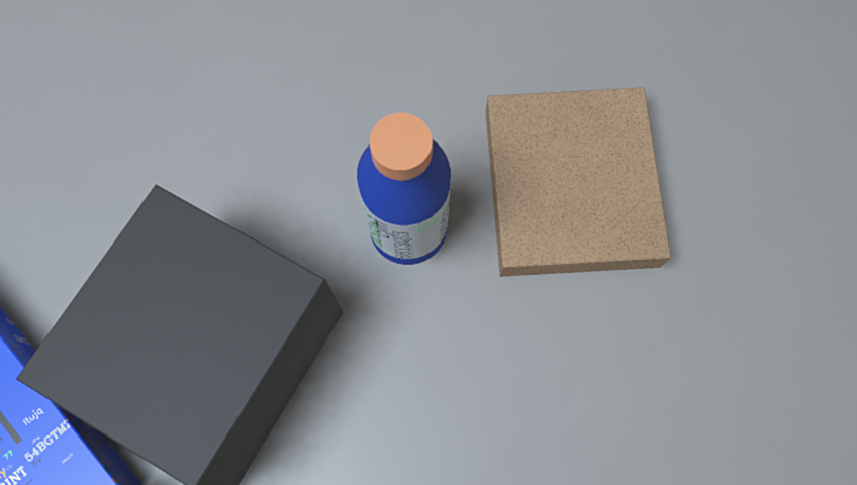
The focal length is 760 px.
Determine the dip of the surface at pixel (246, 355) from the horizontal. 0 deg
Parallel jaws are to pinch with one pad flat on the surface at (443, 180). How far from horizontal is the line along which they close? 24 deg
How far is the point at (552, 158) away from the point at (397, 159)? 15.0 cm
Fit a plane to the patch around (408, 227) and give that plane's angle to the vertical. 0 deg
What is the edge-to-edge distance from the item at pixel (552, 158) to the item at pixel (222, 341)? 10.1 cm
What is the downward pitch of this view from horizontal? 73 deg
